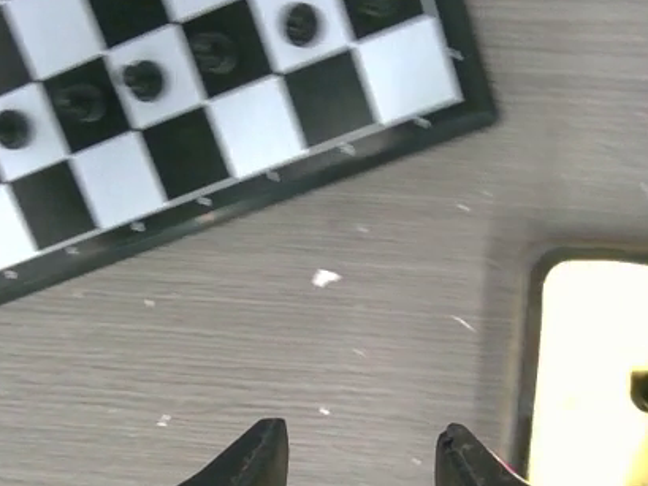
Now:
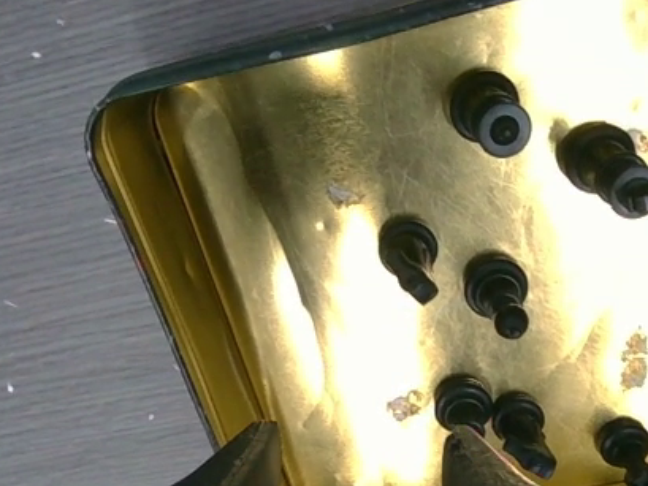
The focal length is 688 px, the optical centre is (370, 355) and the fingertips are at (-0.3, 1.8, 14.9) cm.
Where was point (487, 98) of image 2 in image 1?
out of view
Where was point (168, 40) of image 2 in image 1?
[549, 225]
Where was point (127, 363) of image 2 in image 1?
[420, 417]
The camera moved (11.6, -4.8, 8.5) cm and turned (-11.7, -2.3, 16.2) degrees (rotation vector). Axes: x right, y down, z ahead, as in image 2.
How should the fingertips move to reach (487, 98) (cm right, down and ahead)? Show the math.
Match in image 1: out of view, so can't triangulate
Depth by eye ~ 16.4 cm
Right of the camera = (x - centre x) * depth / focal length = (487 - 370) * 16.4 / 688 = 2.8 cm
Down from the camera = (y - centre y) * depth / focal length = (98 - 355) * 16.4 / 688 = -6.1 cm
From the fingertips = (right, down, depth) - fingertips = (2.8, -6.1, 16.4) - (-0.3, 1.8, 14.9) = (3.1, -7.9, 1.5) cm
Between the fingers? no
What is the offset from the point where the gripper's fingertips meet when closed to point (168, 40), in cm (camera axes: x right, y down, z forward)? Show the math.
Match in image 1: (549, 225)
Lens distortion: small
With the camera's turn undone = (549, 225) rotated by (11.7, 2.3, -16.2) degrees = (524, 17)
Shift in x = 524 - 168 = 356 px
Pixels from centre = 524 - 370 = 154 px
Depth = (focal length * move right - pixels from centre * move ahead) / shift = (688 * 11.6 - 154 * 8.5) / 356 = (7980.8 - 1309) / 356 = 6671.8 / 356 = 18.7 cm
Right of the camera = (x - centre x) * depth / focal length = (168 - 370) * 18.7 / 688 = -5.5 cm
Down from the camera = (y - centre y) * depth / focal length = (40 - 355) * 18.7 / 688 = -8.6 cm
From the fingertips = (right, down, depth) - fingertips = (-5.5, -8.6, 18.7) - (-0.3, 1.8, 14.9) = (-5.2, -10.4, 3.8) cm
Between the fingers? no
